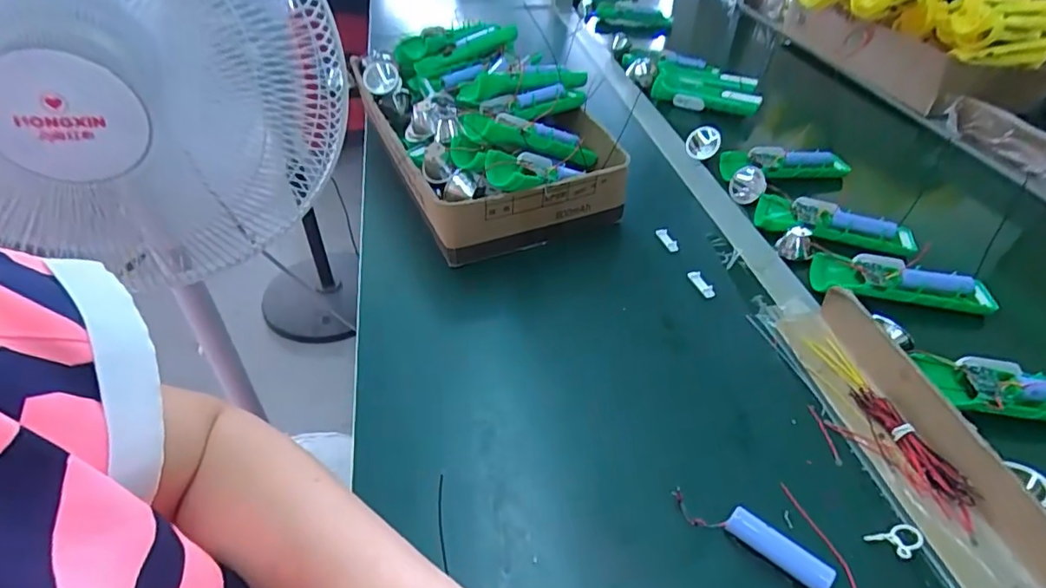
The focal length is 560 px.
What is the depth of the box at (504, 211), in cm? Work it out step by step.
Endpoints: (365, 112), (627, 175)
Real size ~ 32.8 cm
Size in the image = sqrt((627 - 365)**2 + (175 - 112)**2) = 269 px
Depth = focal length * real size / size in the image = 560 * 32.8 / 269 = 68.3 cm
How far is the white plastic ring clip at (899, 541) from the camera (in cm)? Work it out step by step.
Endpoints: (864, 535), (911, 558)
Real size ~ 3.5 cm
Size in the image = sqrt((911 - 864)**2 + (558 - 535)**2) = 52 px
Depth = focal length * real size / size in the image = 560 * 3.5 / 52 = 37.7 cm
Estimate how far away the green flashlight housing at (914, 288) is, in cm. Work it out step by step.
Endpoints: (808, 274), (996, 301)
Real size ~ 18.8 cm
Size in the image = sqrt((996 - 808)**2 + (301 - 274)**2) = 190 px
Depth = focal length * real size / size in the image = 560 * 18.8 / 190 = 55.4 cm
